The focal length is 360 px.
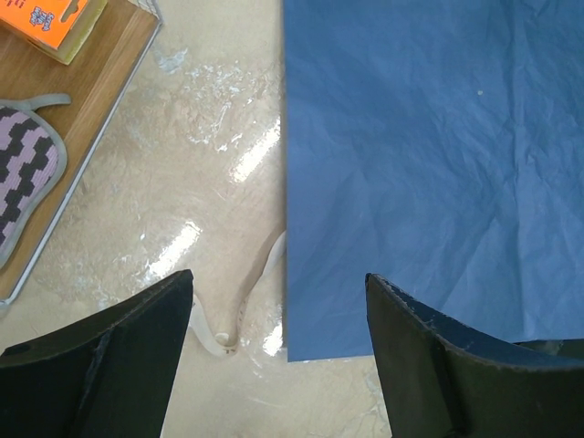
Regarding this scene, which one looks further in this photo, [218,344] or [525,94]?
[525,94]

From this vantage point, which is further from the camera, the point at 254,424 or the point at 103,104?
the point at 254,424

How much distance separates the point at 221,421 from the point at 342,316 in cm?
15.9

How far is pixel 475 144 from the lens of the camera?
390mm

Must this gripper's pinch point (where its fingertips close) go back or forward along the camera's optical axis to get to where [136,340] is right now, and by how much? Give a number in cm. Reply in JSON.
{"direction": "back", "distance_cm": 5.4}

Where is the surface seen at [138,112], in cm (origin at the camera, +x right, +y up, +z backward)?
(-15.3, 10.4, -33.8)

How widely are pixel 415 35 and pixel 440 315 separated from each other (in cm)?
37.3

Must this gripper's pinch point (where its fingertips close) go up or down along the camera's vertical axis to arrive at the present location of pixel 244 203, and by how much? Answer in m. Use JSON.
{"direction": "up", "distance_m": 0.042}

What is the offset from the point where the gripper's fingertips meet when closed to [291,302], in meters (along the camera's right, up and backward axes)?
(0.002, -0.053, -0.195)

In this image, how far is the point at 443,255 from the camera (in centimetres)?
37.6

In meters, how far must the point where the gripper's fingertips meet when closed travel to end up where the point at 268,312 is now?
0.219

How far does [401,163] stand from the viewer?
0.367m

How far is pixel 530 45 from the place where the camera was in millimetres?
403

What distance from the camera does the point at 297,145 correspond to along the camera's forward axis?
341 millimetres

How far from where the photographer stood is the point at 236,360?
1.152 ft

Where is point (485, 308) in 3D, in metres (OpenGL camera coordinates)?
(0.205, -0.095, -0.384)

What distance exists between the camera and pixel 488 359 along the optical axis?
6.7cm

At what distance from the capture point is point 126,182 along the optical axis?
1.102 feet

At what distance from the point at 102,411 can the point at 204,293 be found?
27.3 centimetres

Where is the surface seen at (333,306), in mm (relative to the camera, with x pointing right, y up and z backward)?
(35, -82, -347)

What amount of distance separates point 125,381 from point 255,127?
29.9 cm

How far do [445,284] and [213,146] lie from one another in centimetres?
27.9

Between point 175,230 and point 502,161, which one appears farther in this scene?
point 502,161

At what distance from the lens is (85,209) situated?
0.330 metres

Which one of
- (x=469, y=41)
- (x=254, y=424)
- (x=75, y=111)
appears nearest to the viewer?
(x=75, y=111)

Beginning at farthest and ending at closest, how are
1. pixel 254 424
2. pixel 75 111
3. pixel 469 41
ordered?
pixel 469 41, pixel 254 424, pixel 75 111

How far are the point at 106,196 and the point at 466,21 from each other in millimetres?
423
